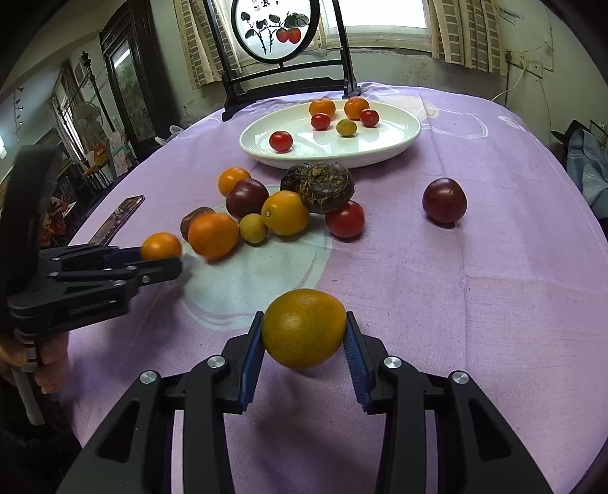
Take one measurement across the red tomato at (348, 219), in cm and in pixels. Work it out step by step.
True size ≈ 3.0 cm
Opposite edges: (330, 230), (363, 212)
Apparent size = √((363 - 330)² + (230 - 212)²) = 38 px
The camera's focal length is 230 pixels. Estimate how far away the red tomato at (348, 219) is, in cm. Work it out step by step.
Depth = focal length × true size / apparent size = 230 × 3.0 / 38 = 18.2 cm
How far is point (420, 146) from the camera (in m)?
0.263
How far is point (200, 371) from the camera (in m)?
0.070
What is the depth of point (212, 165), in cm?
33.3
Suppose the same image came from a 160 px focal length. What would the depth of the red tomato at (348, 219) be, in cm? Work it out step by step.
Depth = focal length × true size / apparent size = 160 × 3.0 / 38 = 12.6 cm
